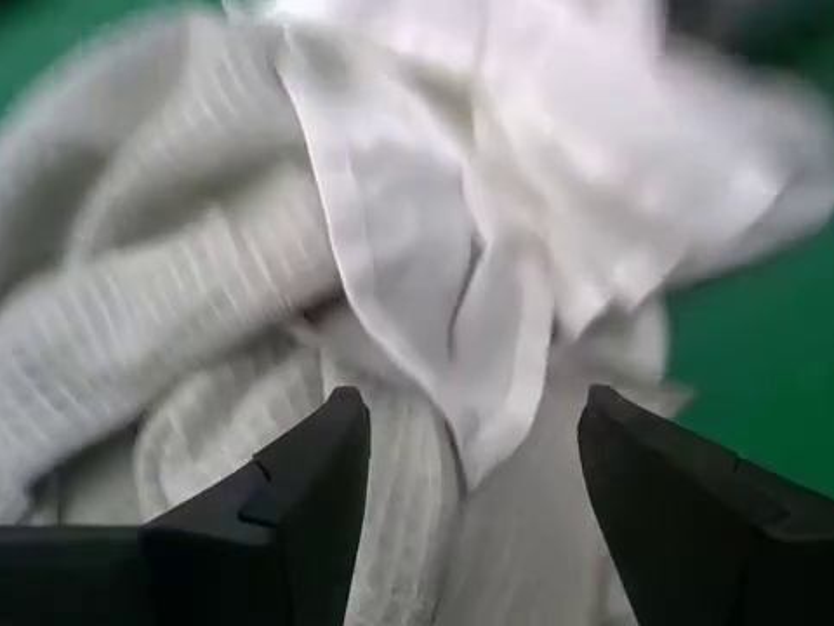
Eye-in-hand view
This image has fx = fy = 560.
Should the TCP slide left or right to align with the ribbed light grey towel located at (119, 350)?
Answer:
left
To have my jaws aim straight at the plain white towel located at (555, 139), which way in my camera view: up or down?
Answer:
up
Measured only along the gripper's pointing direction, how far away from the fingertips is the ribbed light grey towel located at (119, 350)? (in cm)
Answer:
7.6
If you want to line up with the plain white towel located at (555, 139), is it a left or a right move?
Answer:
right
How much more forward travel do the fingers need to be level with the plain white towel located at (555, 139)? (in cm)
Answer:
11.9
